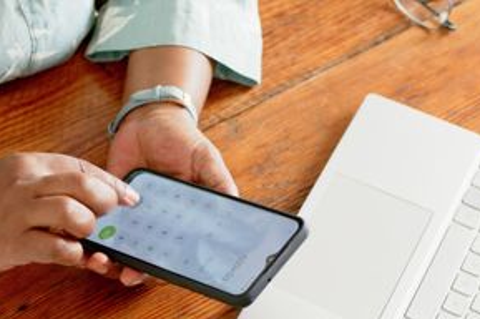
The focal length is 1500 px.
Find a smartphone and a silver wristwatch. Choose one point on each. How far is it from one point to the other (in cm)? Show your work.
Smartphone: pixel (198, 238), depth ≈ 111.7 cm
Silver wristwatch: pixel (153, 98), depth ≈ 121.8 cm
Difference across the image ≈ 12.1 cm
Depth difference = 121.8 - 111.7 = 10.1 cm
Total distance = √(difference across the image² + depth difference²) = √(12.1² + 10.1²) = 15.8 cm
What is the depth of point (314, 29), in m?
1.303
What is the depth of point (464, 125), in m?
1.250
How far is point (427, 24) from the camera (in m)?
1.302
